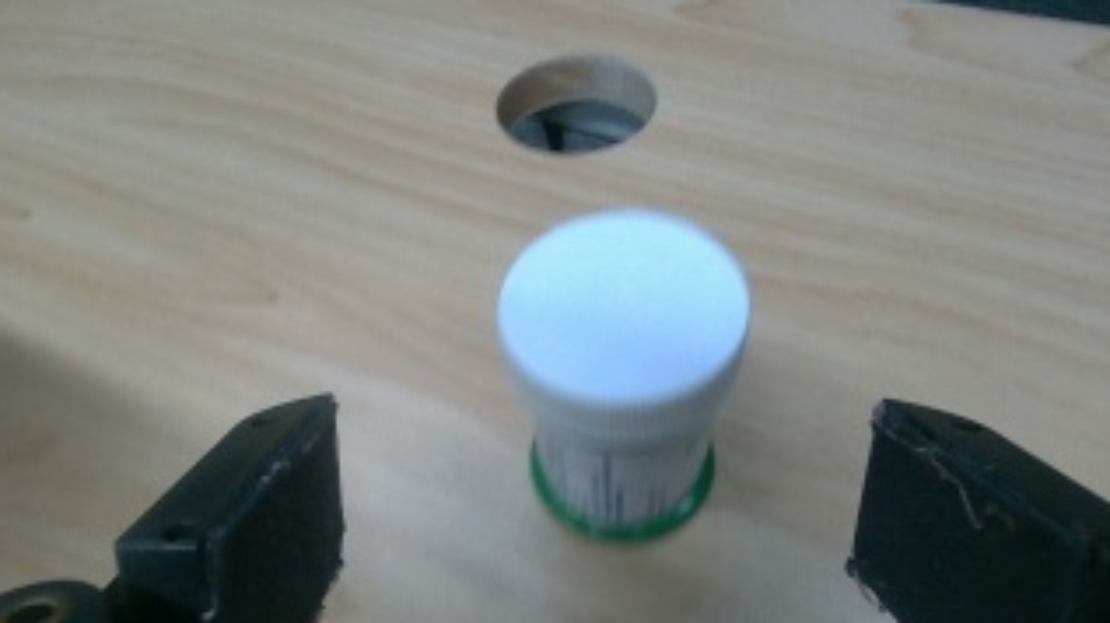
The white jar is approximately 3.4 cm in width.
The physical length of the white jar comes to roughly 6.3 cm.
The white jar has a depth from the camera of 11.6 cm.
